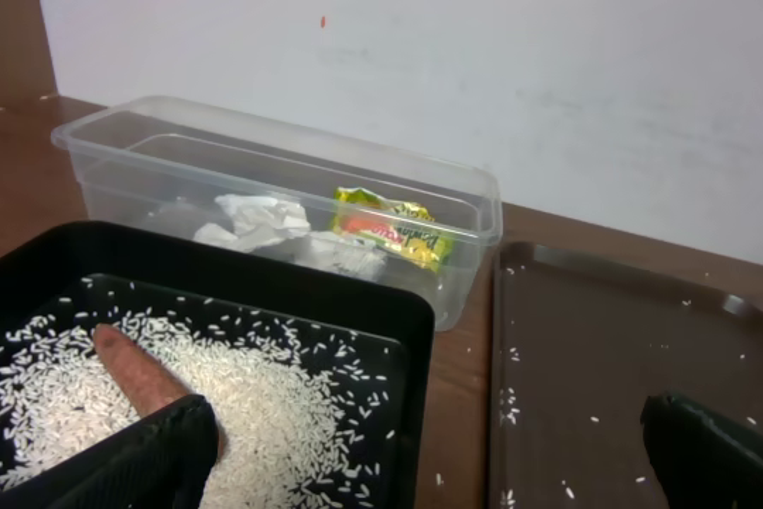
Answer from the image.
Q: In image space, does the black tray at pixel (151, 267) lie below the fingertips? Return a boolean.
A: false
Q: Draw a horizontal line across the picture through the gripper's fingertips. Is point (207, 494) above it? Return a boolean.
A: false
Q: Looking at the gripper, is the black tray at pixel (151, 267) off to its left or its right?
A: left
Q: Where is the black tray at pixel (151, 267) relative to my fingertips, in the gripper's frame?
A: 20.2 cm left, 8.4 cm down, 22.6 cm forward
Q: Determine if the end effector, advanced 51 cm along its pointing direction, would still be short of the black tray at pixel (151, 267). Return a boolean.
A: false
